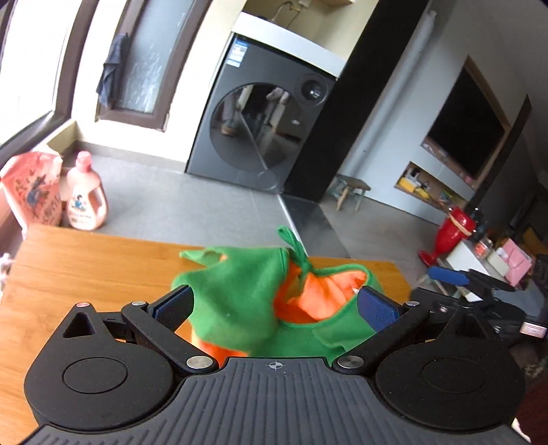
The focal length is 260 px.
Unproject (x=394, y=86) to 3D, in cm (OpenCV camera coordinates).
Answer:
(96.0, -112.2, 168.4)

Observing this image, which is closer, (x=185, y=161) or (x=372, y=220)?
(x=185, y=161)

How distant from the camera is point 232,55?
106.2cm

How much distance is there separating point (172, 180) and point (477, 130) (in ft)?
11.88

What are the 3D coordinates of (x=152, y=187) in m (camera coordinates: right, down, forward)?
(-0.628, -0.206, 1.224)

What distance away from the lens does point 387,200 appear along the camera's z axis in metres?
2.75

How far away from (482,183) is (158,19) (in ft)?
15.10

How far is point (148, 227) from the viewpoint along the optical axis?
3.288 feet

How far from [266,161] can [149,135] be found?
0.71 m

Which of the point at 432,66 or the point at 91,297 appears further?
the point at 432,66

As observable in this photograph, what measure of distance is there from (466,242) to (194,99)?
210.6 cm

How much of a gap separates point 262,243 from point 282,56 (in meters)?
0.97

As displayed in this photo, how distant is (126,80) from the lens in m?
1.06

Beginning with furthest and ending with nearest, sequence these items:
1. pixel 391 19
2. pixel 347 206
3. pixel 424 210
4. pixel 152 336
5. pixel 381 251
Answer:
pixel 424 210 > pixel 347 206 > pixel 381 251 > pixel 391 19 > pixel 152 336

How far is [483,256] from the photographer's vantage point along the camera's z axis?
4.854ft

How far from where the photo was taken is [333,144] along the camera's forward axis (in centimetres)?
157.5

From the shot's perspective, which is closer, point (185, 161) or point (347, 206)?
point (185, 161)

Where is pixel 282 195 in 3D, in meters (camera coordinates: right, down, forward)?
(0.057, -0.205, 1.702)

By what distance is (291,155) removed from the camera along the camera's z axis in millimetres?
1523

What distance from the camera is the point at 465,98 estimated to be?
211.3 centimetres

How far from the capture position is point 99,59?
35.49 inches

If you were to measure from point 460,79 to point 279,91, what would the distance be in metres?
2.33

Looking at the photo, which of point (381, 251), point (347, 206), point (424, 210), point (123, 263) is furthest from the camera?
point (424, 210)
